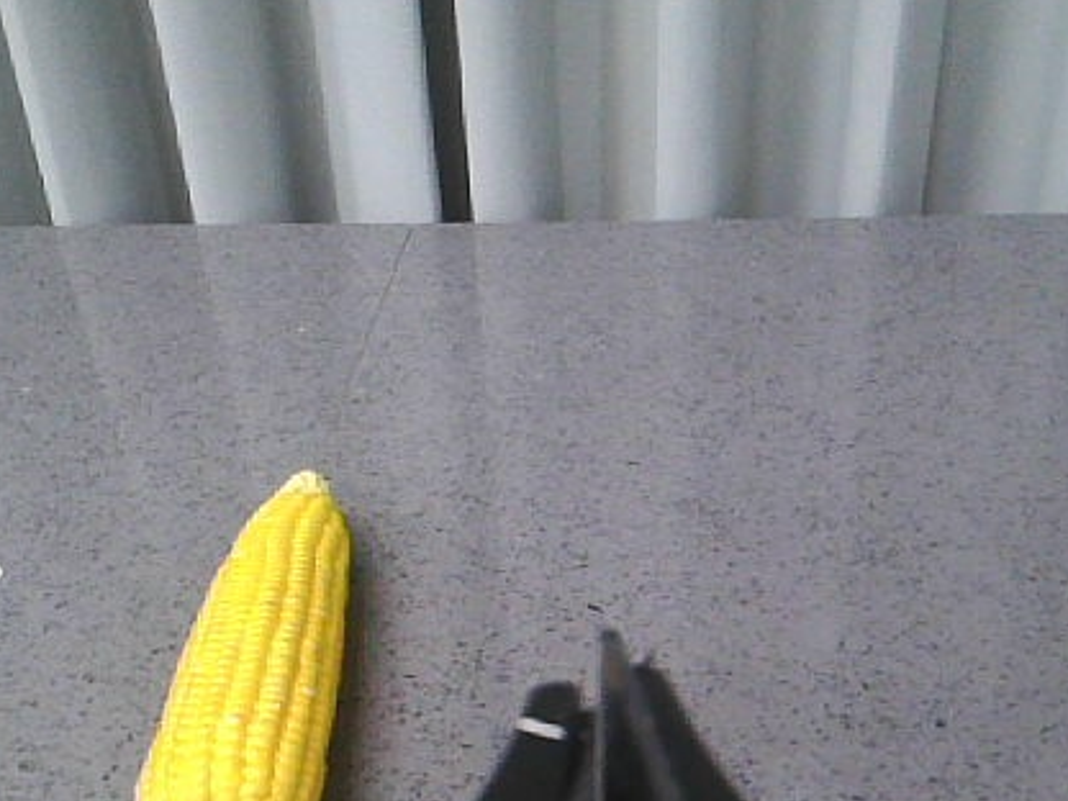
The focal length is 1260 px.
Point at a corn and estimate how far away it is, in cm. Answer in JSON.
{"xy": [232, 779], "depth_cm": 34.1}
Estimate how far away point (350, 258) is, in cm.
72.8
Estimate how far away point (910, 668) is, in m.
0.43
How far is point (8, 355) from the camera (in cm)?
63.9
